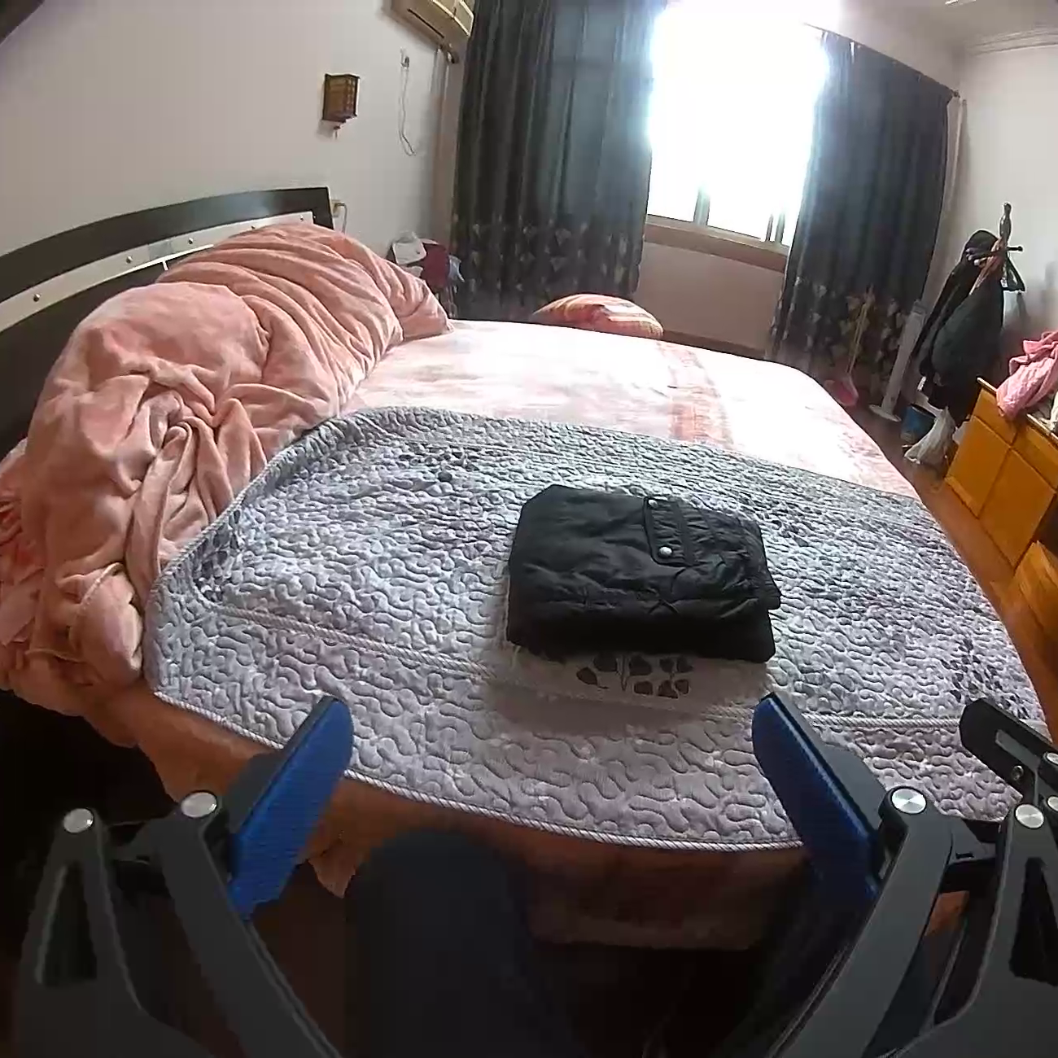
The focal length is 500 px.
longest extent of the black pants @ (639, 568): 30.4 cm
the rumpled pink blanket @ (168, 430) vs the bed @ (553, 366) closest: The rumpled pink blanket
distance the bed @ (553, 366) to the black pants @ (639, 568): 96.6 cm
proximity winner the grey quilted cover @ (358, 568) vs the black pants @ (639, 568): The black pants
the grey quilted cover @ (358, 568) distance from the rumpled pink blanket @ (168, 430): 37.2 cm
